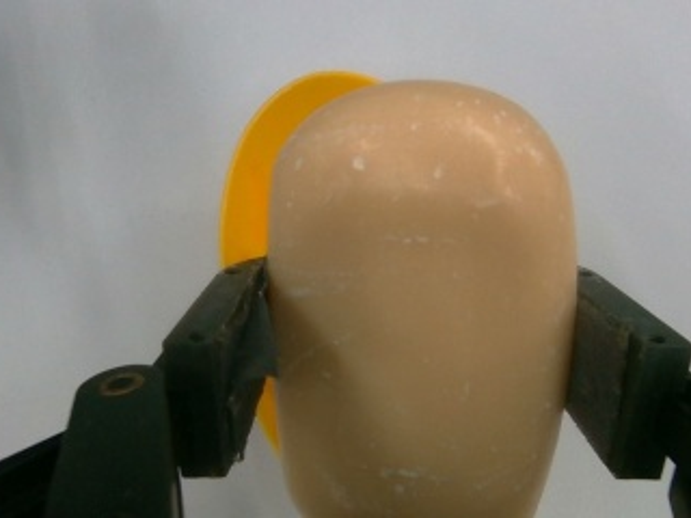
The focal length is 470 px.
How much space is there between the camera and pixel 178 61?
20.5 cm

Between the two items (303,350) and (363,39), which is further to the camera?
(363,39)

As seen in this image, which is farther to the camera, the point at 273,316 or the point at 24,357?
the point at 24,357

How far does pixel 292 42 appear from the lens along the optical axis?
204 millimetres

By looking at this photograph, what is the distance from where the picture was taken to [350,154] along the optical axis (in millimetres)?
74

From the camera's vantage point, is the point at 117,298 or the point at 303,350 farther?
the point at 117,298

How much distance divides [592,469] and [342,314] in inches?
5.21

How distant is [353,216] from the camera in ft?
0.245

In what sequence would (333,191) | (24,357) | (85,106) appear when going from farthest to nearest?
(85,106) > (24,357) > (333,191)

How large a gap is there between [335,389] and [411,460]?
1.8 centimetres

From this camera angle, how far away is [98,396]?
0.208ft

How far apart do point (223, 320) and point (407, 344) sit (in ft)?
0.096

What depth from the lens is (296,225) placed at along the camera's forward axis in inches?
3.12

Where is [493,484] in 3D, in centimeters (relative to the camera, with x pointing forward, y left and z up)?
(8.1, -2.6, -3.9)

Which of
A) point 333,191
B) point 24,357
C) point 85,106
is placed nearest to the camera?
point 333,191

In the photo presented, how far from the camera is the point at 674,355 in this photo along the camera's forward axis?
0.065 metres

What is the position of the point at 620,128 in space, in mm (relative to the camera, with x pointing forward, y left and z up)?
(185, -111, 53)

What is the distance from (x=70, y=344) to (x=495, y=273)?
168 mm

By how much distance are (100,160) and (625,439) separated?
20.3cm

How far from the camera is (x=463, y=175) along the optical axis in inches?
2.84

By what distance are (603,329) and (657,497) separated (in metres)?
0.122

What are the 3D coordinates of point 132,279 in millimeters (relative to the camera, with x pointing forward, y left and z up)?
(184, 82, -8)

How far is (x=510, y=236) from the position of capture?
0.242 feet
